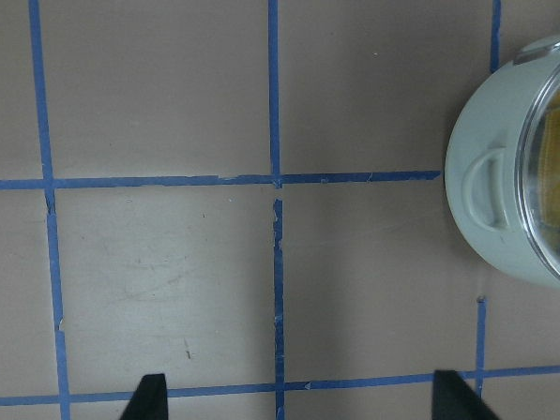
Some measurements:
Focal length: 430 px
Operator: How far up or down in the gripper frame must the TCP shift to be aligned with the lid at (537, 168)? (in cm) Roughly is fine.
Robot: Up 8 centimetres.
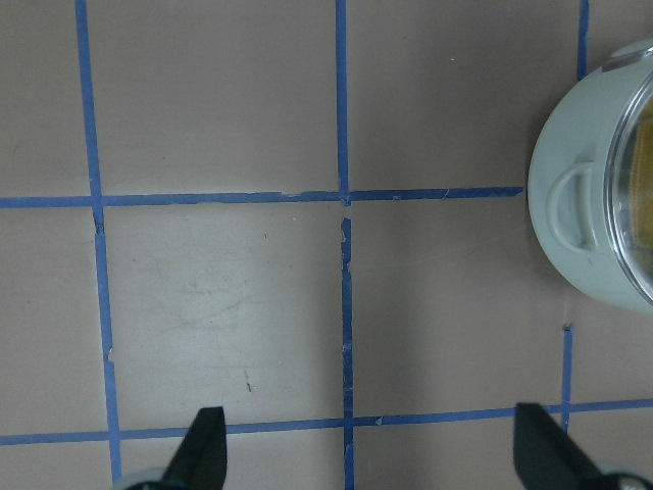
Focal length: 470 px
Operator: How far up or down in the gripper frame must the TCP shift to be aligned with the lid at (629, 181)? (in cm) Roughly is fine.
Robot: Up 8 centimetres.
